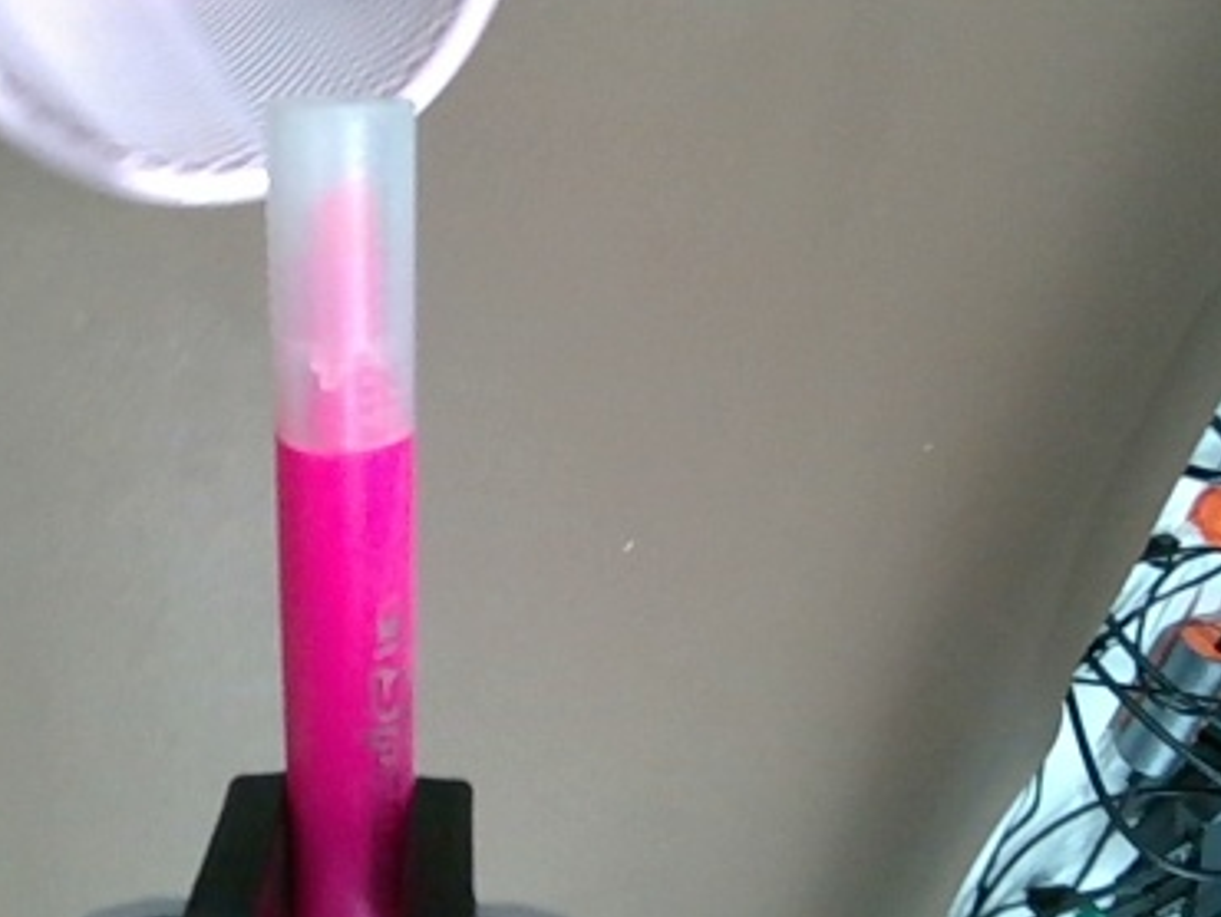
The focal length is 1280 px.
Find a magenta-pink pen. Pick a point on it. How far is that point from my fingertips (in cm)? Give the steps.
Where the fingertips would meet: pixel (356, 859), depth: about 16.4 cm
Magenta-pink pen: pixel (341, 209), depth: about 12.9 cm
Ahead = object depth - fingertip depth = 12.9 - 16.4 = -3.5 cm
Right of the fingertips: about 0.1 cm
Down from the fingertips: about -7.8 cm
Total distance = sqrt(ahead^2 + right^2 + down^2) = sqrt((-3.5)^2 + 0.1^2 + (-7.8)^2) = 8.5 cm
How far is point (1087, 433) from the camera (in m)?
0.529
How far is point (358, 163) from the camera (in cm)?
12.8
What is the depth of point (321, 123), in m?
0.127
